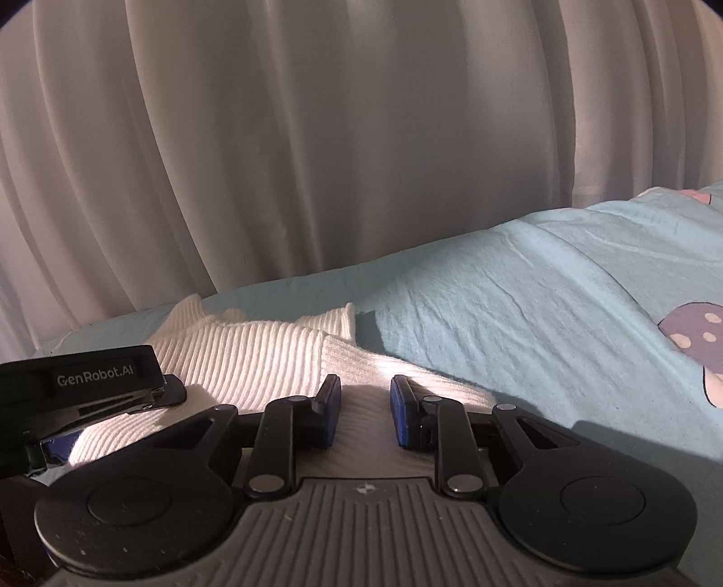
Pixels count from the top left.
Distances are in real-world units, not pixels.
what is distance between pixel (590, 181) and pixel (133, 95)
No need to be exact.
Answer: About 56 centimeters apart.
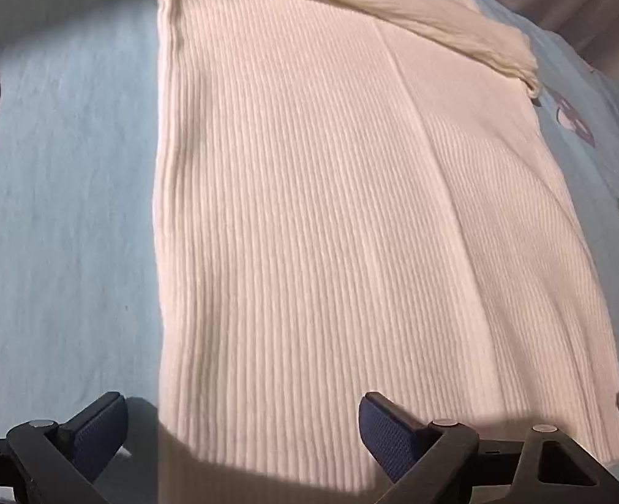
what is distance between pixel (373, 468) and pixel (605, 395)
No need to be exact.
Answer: About 20 centimeters apart.
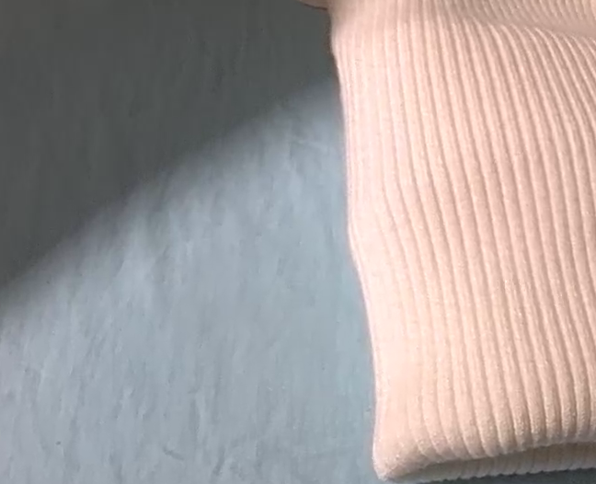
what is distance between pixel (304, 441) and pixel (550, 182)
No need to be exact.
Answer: About 12 centimeters apart.
